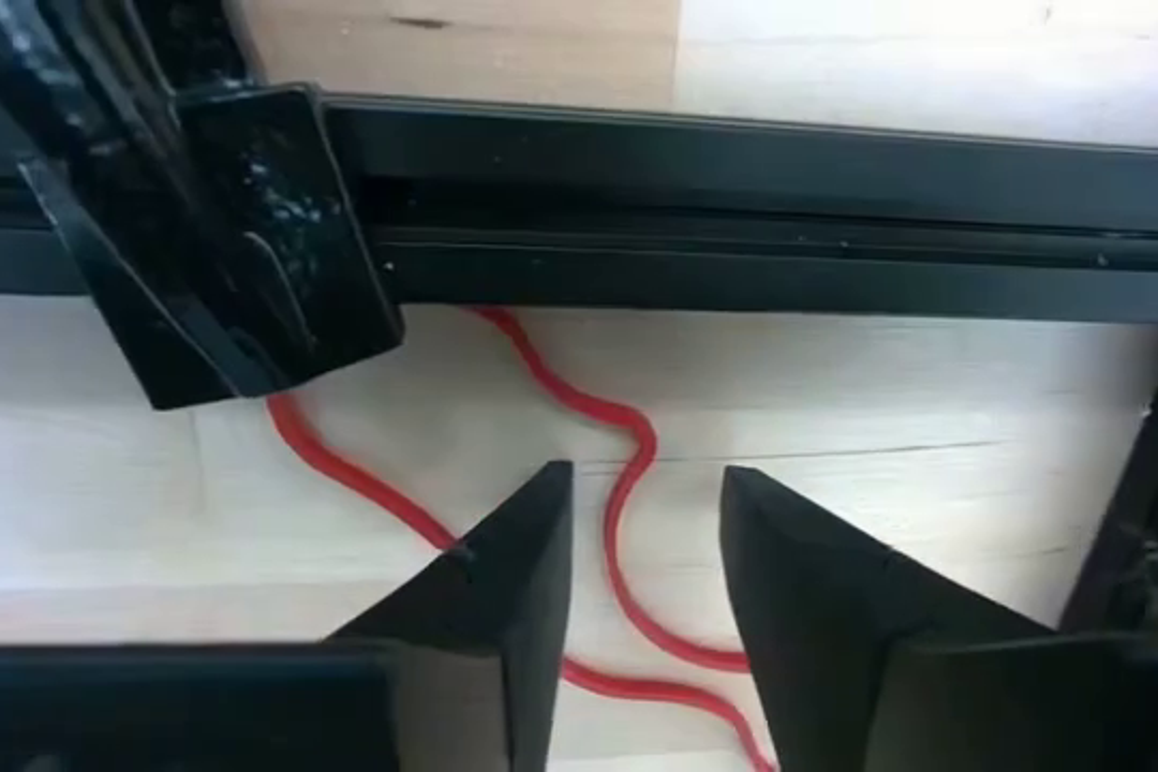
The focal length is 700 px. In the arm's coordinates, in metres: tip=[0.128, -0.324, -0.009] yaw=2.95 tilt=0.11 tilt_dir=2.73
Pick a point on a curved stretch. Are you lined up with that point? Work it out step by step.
Curved stretch: pixel (640, 464)
Spot straight below the gripper: (655, 492)
Offset right in the image ≈ -0.003 m
Offset up in the image ≈ 0.006 m
Image right, in the arm's axes = (cos(yaw), sin(yaw)) = (cos(2.95), sin(2.95)) = (-0.982, 0.190)
Image up, in the arm's axes = (-sin(yaw), cos(yaw)) = (-0.190, -0.982)
Move = offset right × image right + offset up × image up = -0.003 × (-0.982, 0.190) + 0.006 × (-0.190, -0.982) = (0.002, -0.006) m
New position = tip + move = (0.128, -0.324) + (0.002, -0.006) = (0.130, -0.330) m
Length of the move = √(0.002² + (-0.006)²) = 0.006 m
Lined up (within 0.02 m)? 0.006 < 0.02, so yes
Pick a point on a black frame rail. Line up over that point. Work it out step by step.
Black frame rail: pixel (770, 194)
Spot straight below the gripper: (655, 492)
Offset right in the image ≈ 0.006 m
Offset up in the image ≈ 0.049 m
Image right, in the arm's axes = (cos(yaw), sin(yaw)) = (cos(2.95), sin(2.95)) = (-0.982, 0.190)
Image up, in the arm's axes = (-sin(yaw), cos(yaw)) = (-0.190, -0.982)
Move = offset right × image right + offset up × image up = 0.006 × (-0.982, 0.190) + 0.049 × (-0.190, -0.982) = (-0.015, -0.047) m
New position = tip + move = (0.128, -0.324) + (-0.015, -0.047) = (0.113, -0.371) m
Length of the move = √((-0.015)² + (-0.047)²) = 0.049 m
Lined up already (within 0.02 m)? 0.049 ≥ 0.02, so no
